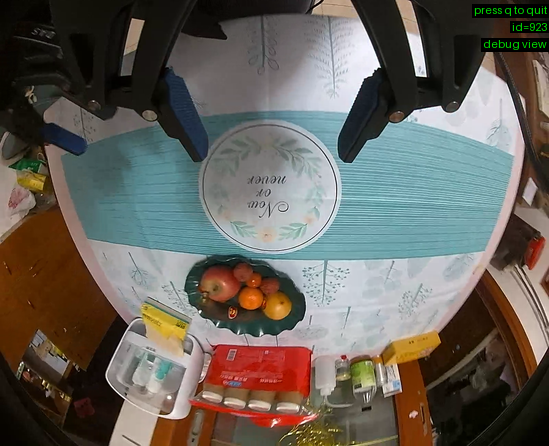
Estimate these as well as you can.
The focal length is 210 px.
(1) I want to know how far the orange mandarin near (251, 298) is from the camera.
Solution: 13.7 in
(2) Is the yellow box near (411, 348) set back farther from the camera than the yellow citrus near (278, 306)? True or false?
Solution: true
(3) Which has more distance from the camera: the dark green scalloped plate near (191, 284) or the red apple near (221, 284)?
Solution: the dark green scalloped plate
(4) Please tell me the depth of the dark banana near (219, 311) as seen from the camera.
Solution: 13.3 in
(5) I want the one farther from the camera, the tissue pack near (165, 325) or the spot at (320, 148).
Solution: the tissue pack near (165, 325)
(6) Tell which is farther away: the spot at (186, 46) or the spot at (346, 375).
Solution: the spot at (346, 375)
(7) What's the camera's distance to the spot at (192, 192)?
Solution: 11.9 in
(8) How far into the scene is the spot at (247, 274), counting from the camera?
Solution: 12.8 in
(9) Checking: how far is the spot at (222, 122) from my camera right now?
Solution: 9.9 in
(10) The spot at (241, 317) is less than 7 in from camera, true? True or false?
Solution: false
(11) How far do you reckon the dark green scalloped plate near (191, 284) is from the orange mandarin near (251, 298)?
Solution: 4.9 in
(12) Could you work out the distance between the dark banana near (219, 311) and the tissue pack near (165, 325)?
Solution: 8.8 in
